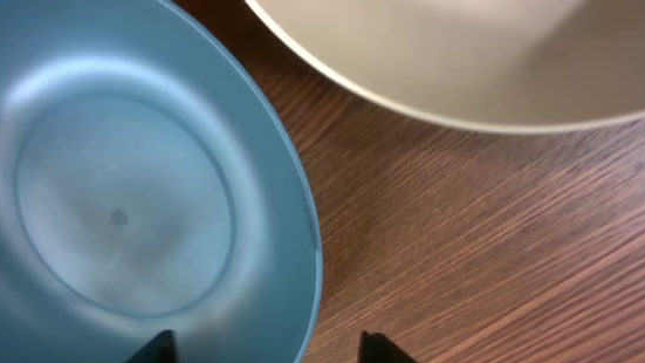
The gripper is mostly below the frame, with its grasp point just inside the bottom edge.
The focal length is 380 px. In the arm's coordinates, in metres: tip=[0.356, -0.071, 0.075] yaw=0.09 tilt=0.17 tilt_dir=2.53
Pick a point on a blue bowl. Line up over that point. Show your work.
Blue bowl: pixel (31, 209)
Spot straight below the gripper: (303, 229)
Gap right in the picture ≈ -0.118 m
Gap up in the picture ≈ 0.011 m
Picture right, in the arm's axes = (cos(yaw), sin(yaw)) = (cos(0.09), sin(0.09)) = (0.996, 0.090)
Picture up, in the arm's axes = (-sin(yaw), cos(yaw)) = (-0.090, 0.996)
Move = gap right × picture right + gap up × picture up = -0.118 × (0.996, 0.090) + 0.011 × (-0.090, 0.996) = (-0.119, 0.000) m
Target = tip + move = (0.356, -0.071) + (-0.119, 0.000) = (0.237, -0.071) m
Length of the move = √((-0.119)² + 0.000²) = 0.119 m
Already lined up (within 0.02 m)? 0.119 ≥ 0.02, so no
